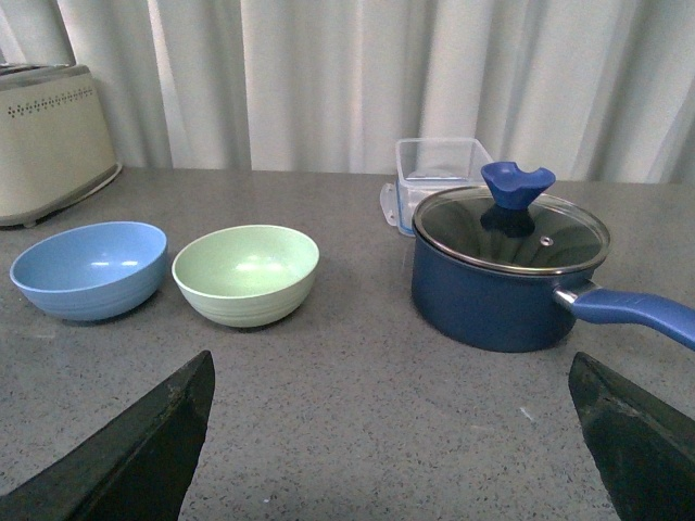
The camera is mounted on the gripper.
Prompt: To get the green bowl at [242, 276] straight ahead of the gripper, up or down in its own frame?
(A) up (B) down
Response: (B)

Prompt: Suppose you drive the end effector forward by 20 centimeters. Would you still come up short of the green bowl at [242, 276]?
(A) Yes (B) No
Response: (A)

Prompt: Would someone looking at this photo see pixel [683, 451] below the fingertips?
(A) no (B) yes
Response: (B)

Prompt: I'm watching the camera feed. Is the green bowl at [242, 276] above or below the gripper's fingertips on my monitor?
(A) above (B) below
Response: (A)

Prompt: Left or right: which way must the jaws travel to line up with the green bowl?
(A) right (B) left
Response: (B)

